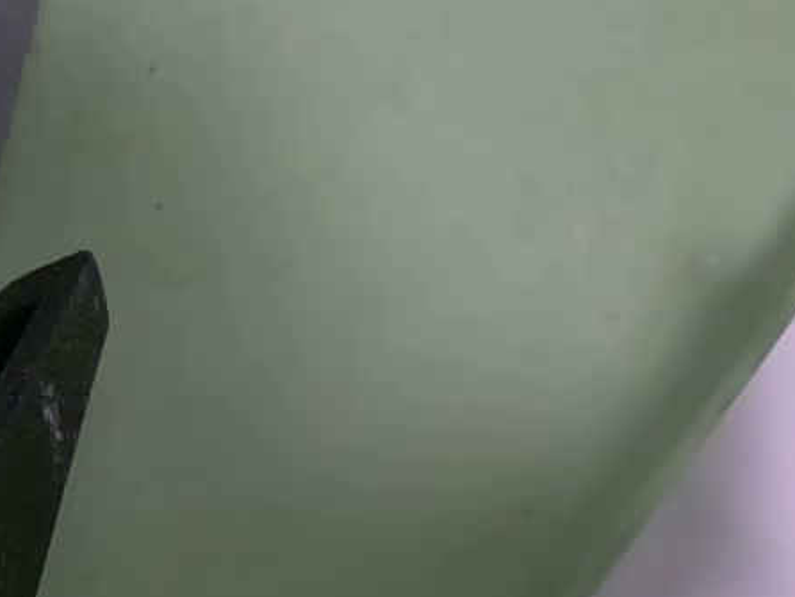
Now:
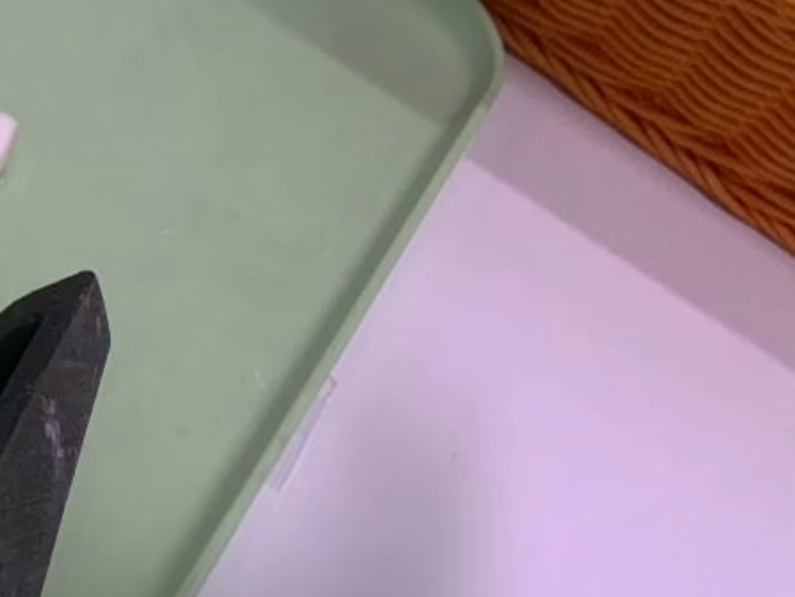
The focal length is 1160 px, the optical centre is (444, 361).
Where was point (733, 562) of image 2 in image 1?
out of view
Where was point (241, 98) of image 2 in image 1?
out of view
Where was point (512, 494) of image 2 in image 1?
out of view
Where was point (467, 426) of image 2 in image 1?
out of view
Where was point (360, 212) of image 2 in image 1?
out of view
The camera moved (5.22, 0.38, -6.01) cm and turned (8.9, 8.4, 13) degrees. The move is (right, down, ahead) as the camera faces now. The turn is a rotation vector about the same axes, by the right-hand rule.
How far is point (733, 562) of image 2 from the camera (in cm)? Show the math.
Same point in image 1: out of view, so can't triangulate
Estimated depth ~ 26.8 cm
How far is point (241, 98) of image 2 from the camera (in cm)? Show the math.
Same point in image 1: out of view, so can't triangulate
Estimated depth ~ 27.9 cm
